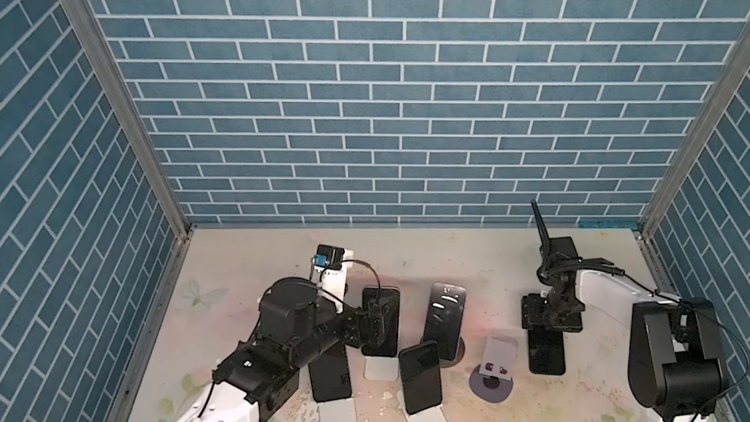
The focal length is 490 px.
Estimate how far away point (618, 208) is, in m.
1.254
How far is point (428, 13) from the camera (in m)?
0.881
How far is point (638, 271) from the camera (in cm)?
118.1
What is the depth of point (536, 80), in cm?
97.8
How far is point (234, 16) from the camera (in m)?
0.884
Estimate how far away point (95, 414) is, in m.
0.922
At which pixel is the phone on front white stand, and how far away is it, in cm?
(422, 389), 90.1 cm
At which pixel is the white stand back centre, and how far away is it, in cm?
(383, 368), 98.0 cm
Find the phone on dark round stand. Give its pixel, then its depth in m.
(446, 316), 0.953 m
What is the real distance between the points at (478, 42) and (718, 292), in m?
0.706
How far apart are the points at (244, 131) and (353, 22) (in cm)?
34.2
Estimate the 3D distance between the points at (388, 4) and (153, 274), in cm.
79.4
